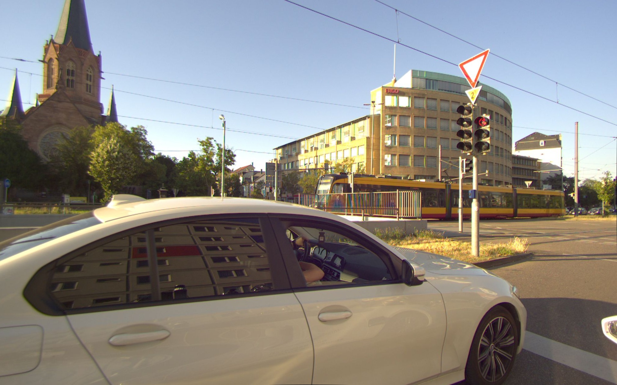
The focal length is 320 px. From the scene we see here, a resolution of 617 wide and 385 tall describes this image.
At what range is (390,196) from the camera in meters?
14.4

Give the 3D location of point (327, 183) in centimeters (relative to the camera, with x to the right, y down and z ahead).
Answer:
(125, -84, 2318)

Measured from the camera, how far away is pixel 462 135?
287 inches

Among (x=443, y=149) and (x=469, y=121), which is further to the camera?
(x=443, y=149)

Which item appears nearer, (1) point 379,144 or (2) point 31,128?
(1) point 379,144

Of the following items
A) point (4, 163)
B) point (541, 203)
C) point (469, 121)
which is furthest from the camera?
point (4, 163)

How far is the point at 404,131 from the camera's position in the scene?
2298 inches

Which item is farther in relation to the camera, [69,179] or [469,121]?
[69,179]

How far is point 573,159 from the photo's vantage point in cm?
3804

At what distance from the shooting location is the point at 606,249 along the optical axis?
9.23m

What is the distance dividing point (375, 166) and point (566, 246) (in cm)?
6036

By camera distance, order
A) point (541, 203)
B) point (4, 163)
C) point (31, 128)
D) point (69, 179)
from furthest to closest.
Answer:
point (31, 128) → point (69, 179) → point (4, 163) → point (541, 203)

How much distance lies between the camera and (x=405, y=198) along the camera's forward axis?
12.6 meters

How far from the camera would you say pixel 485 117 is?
7.09 metres

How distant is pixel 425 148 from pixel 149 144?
166 ft

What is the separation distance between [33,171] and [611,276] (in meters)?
68.3

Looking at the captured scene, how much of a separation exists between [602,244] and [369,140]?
5980 centimetres

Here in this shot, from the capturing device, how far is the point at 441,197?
92.0 feet

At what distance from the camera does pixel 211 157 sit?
2103 inches

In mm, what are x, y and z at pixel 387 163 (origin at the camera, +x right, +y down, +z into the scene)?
(13953, -5569, 57927)

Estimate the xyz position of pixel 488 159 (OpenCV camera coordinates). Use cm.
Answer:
(3769, -714, 6695)

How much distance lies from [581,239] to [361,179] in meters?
13.4

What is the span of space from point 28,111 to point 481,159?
9723 cm
